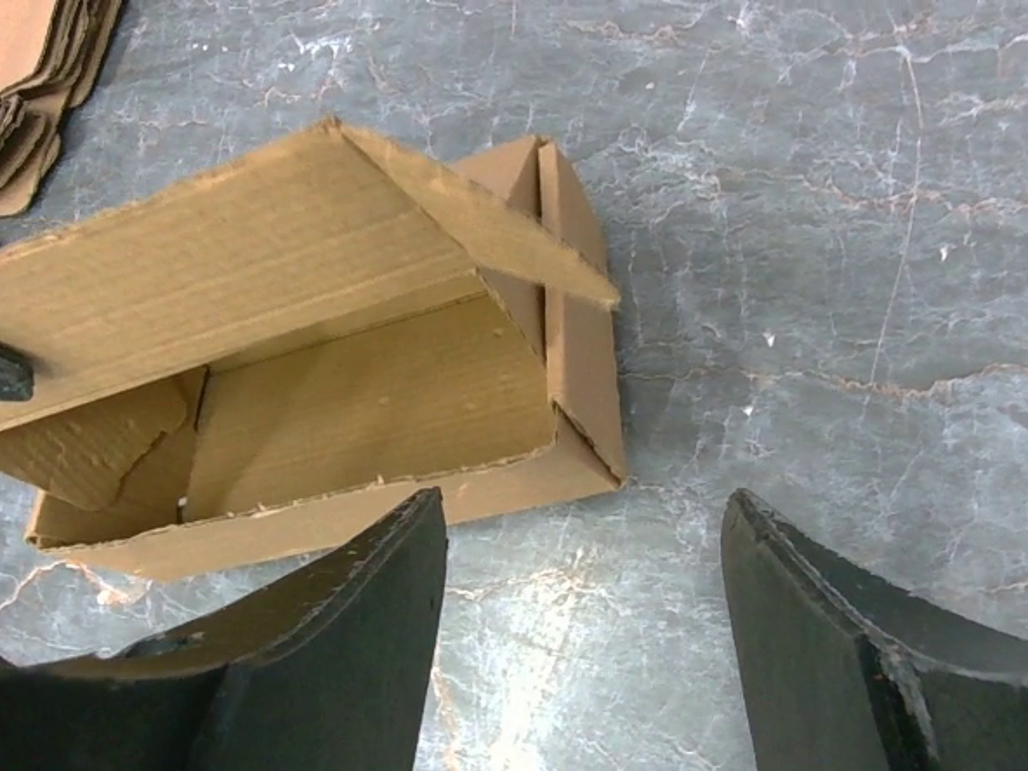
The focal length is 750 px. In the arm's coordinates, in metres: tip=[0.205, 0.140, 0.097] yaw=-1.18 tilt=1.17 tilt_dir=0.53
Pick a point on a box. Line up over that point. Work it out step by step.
Box: at (356, 348)
Going straight down, the gripper lands at: (681, 544)
Error right in the image ≈ -0.118 m
Error up in the image ≈ 0.076 m
Image right, in the arm's axes = (cos(yaw), sin(yaw)) = (cos(-1.18), sin(-1.18)) = (0.381, -0.925)
Image up, in the arm's axes = (-sin(yaw), cos(yaw)) = (0.925, 0.381)
Move = error right × image right + error up × image up = -0.118 × (0.381, -0.925) + 0.076 × (0.925, 0.381) = (0.025, 0.138) m
Goal = tip + move = (0.205, 0.140) + (0.025, 0.138) = (0.230, 0.278) m
Length of the move = √(0.025² + 0.138²) = 0.140 m
Lined up to begin with (within 0.02 m)? 0.140 ≥ 0.02, so no
